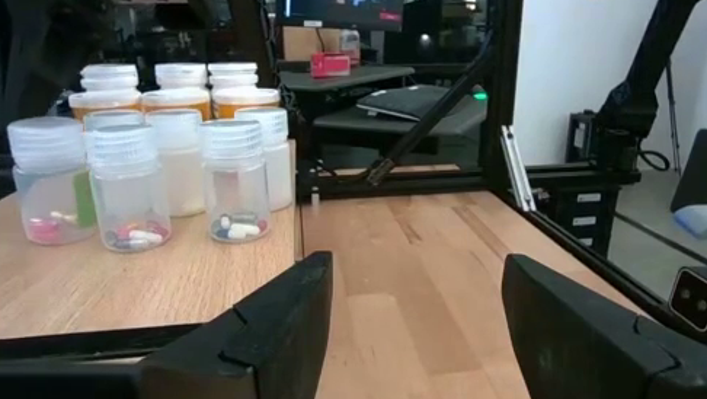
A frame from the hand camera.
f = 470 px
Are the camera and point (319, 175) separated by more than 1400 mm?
nope

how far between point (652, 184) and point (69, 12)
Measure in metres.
About 3.730 m, straight-line.

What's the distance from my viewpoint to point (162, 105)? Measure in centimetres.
Around 34.9 cm.

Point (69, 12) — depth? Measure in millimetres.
255 mm or so.

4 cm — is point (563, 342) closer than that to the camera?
nope

